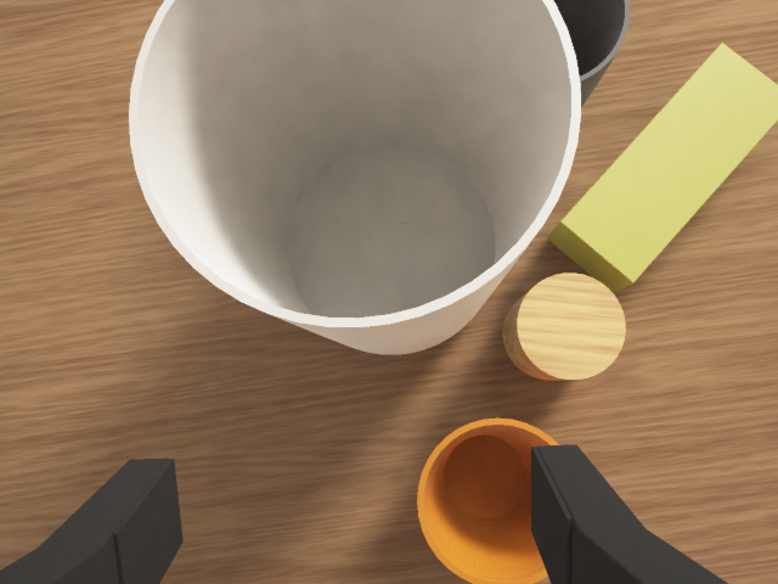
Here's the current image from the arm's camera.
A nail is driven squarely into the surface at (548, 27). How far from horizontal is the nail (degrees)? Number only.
1
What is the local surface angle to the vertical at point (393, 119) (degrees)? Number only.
0
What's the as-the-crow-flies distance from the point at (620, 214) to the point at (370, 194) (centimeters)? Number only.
15.1
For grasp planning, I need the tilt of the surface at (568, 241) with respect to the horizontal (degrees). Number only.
90
